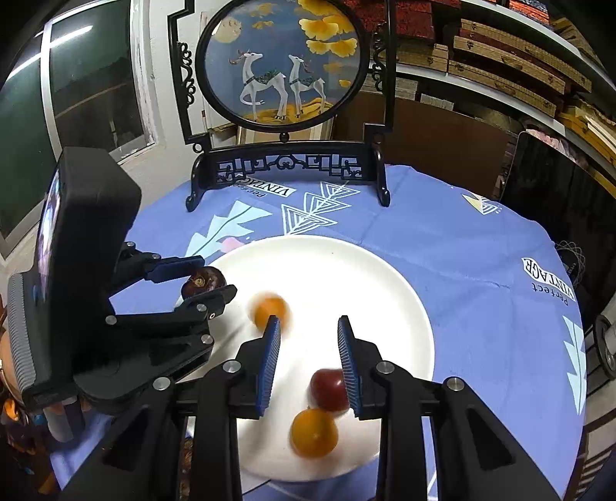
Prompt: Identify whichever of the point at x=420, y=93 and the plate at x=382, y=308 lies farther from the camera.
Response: The point at x=420, y=93.

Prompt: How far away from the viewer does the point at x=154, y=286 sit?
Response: 28.2 cm.

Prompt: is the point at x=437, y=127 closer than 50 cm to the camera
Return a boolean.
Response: False

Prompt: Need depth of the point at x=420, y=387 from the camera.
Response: 6.7 cm.

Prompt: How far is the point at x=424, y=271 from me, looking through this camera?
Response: 29.2 cm.

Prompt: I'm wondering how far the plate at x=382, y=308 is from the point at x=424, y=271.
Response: 9.9 cm.

